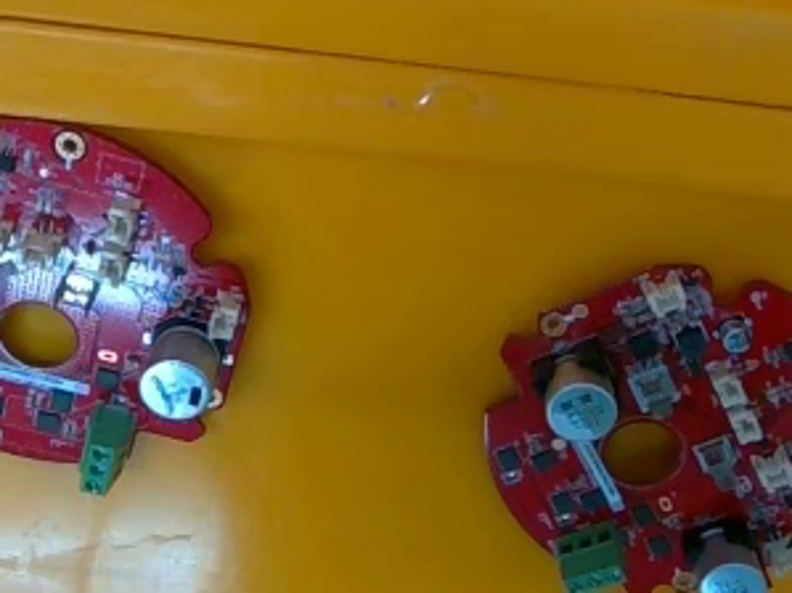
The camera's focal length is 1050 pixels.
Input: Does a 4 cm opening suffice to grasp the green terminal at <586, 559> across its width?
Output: yep
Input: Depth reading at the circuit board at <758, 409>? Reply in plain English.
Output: The picture puts the circuit board at <758, 409> at a depth of 24.7 cm.
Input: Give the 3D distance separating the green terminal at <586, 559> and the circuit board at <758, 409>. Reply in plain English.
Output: The distance separating the green terminal at <586, 559> and the circuit board at <758, 409> is roughly 5.7 cm.
